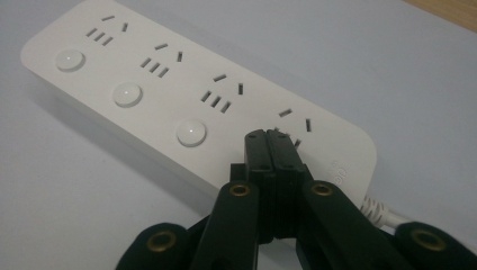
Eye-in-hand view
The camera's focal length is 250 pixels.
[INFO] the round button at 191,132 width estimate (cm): 1.4
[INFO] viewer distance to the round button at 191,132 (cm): 12.2
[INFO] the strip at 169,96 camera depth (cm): 13.2
